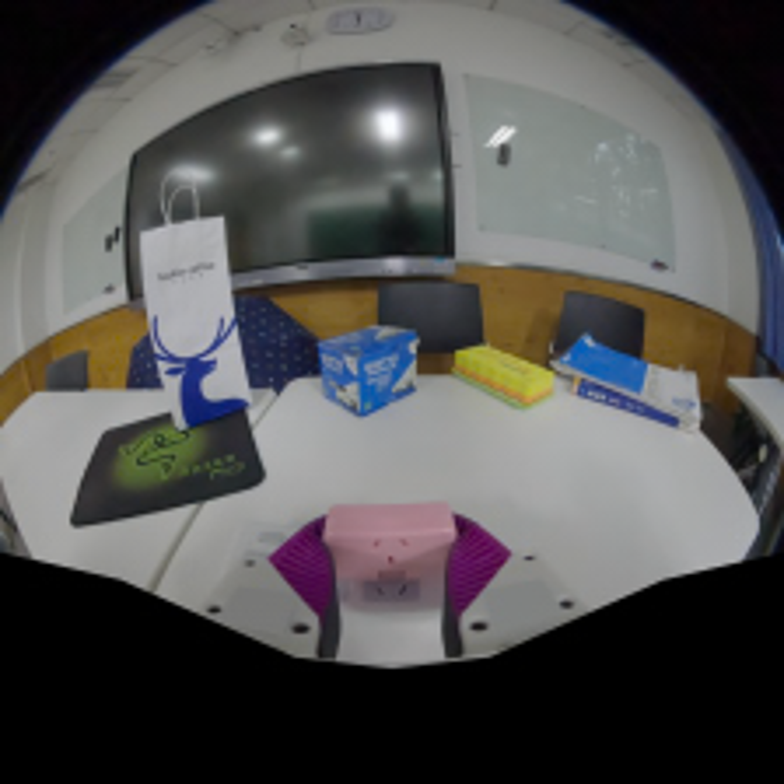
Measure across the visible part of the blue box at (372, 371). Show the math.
Physical span ≈ 13.0 cm
Opposite edges: (323, 371), (414, 371)
Span in pixels = 414 - 323 = 91 px
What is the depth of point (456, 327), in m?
1.18
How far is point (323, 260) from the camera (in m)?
1.23
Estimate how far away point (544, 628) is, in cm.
5.4
